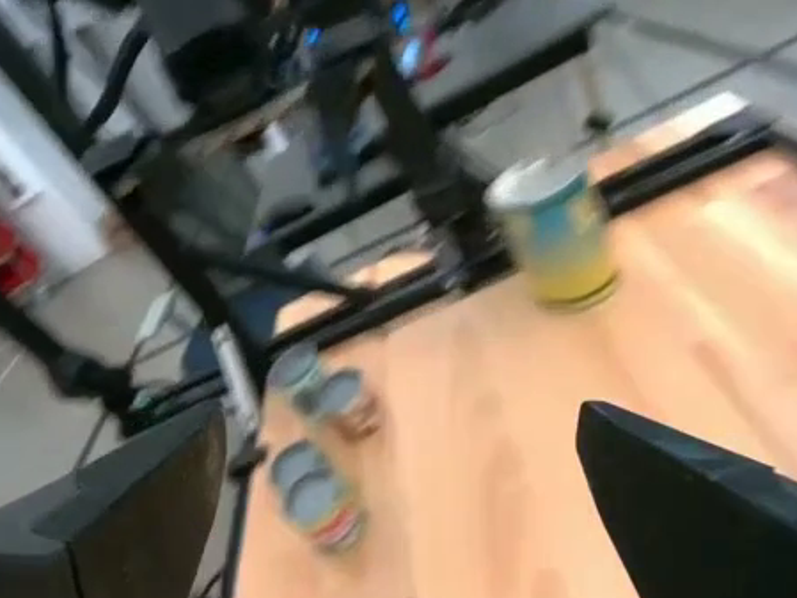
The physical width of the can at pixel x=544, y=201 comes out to 6.6 centimetres.
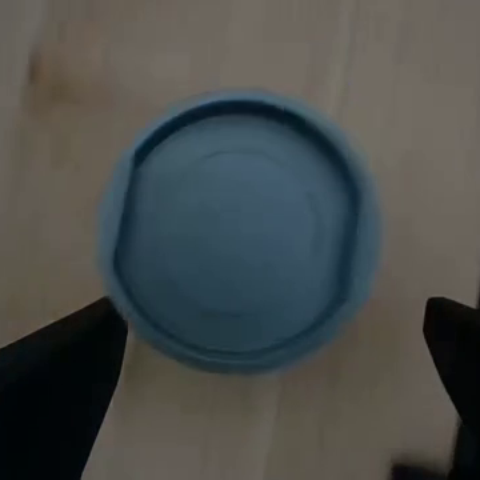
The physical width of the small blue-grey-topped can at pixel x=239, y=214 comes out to 6.6 centimetres.
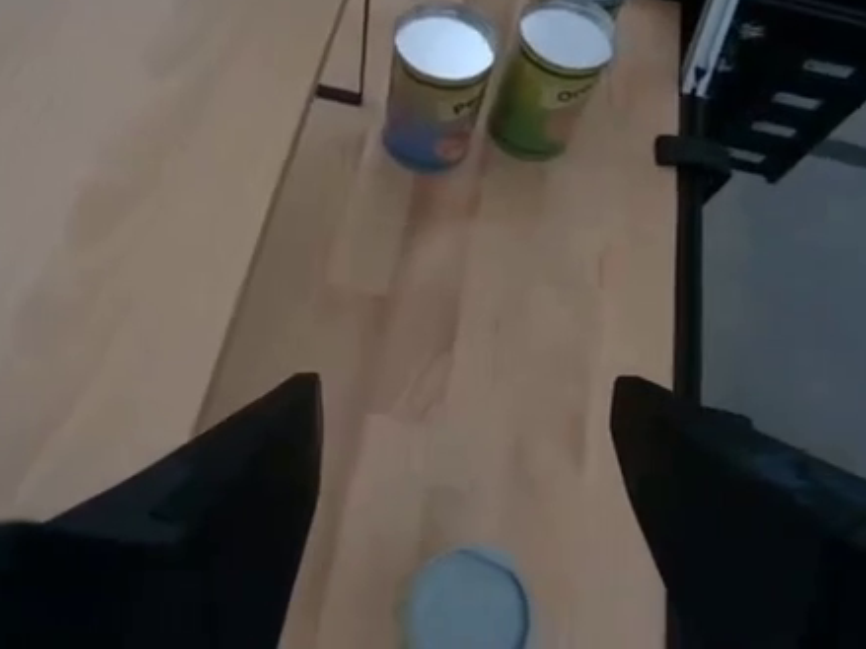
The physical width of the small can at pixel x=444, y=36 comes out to 6.0 centimetres.
